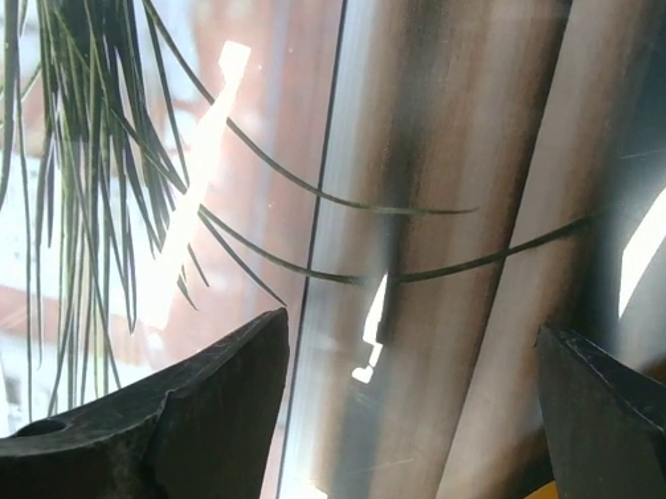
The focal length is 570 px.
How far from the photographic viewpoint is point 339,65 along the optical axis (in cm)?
14.0

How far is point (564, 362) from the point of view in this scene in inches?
4.45

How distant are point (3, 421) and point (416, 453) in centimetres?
13.6

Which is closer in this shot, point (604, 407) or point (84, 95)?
point (604, 407)

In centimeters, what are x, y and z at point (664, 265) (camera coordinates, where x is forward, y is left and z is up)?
(13.0, -8.1, -0.4)

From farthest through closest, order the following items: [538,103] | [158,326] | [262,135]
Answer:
1. [158,326]
2. [262,135]
3. [538,103]

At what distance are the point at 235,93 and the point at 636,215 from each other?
104 millimetres

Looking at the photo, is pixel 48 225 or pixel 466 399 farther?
pixel 48 225

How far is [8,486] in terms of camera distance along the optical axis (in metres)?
0.053

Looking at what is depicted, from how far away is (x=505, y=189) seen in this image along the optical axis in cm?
13.7

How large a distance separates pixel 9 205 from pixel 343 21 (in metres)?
0.110

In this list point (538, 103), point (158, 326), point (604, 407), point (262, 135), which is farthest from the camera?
point (158, 326)

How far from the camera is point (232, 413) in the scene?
0.110 metres

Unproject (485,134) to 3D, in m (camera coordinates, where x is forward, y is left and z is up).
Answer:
(0.135, -0.037, 0.028)

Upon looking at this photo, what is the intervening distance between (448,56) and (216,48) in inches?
2.25

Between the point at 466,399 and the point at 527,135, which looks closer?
the point at 527,135

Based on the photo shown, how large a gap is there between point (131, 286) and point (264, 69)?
0.074 m

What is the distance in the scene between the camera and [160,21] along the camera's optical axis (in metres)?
0.151

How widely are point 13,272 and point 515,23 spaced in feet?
0.516

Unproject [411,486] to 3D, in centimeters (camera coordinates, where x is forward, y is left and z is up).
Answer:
(16.7, -2.3, -7.1)

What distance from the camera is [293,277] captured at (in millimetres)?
159

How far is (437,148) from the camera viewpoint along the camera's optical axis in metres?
0.139

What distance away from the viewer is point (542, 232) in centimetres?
13.7
